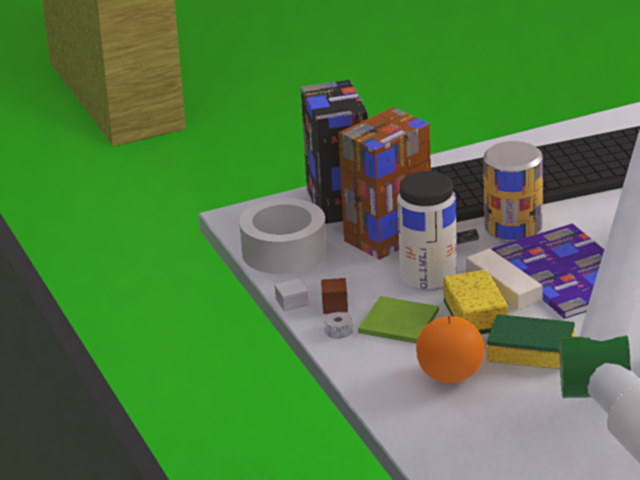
Pick the farther one: the book at (558, 266) or the point at (65, 269). The point at (65, 269) is the more distant one.
Who is nearer to the camera, the can at (513, 190) or the point at (202, 284)? The can at (513, 190).
What's the depth to the jar at (427, 229)? The depth is 2.86m.
